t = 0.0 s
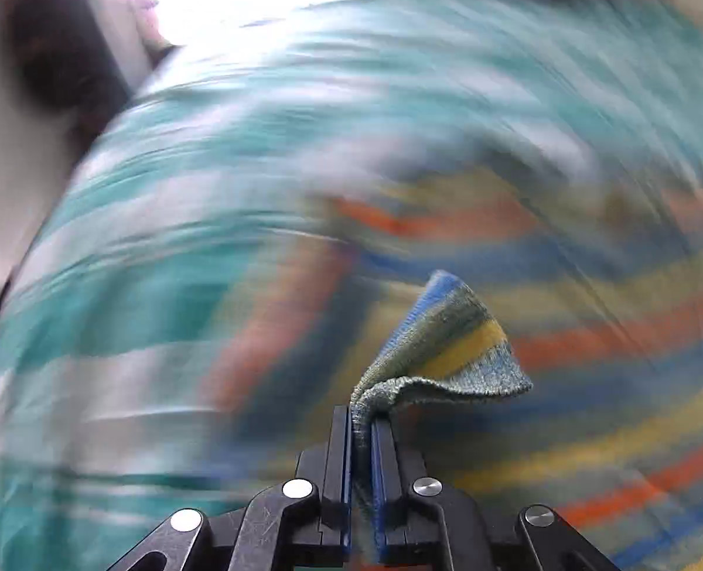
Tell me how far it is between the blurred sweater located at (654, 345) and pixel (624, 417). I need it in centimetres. 5.0 centimetres
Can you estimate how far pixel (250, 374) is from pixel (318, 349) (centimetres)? 3.5 centimetres
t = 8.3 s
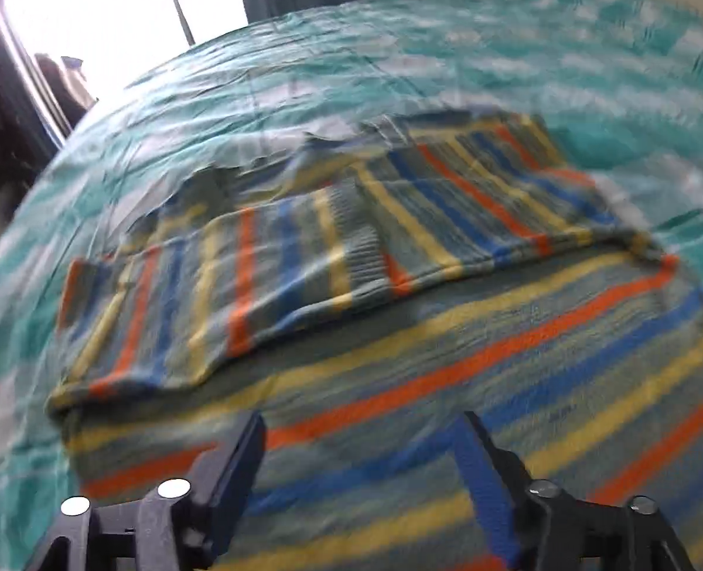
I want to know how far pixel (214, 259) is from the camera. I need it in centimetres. 21.4 centimetres
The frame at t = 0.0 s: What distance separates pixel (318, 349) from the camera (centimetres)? 16.7 centimetres
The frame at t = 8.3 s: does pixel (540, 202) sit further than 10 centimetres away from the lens Yes
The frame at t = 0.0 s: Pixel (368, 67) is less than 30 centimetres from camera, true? No
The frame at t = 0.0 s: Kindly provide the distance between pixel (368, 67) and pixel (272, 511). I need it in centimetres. 55.2 centimetres
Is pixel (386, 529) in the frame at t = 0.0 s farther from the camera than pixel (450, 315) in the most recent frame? No
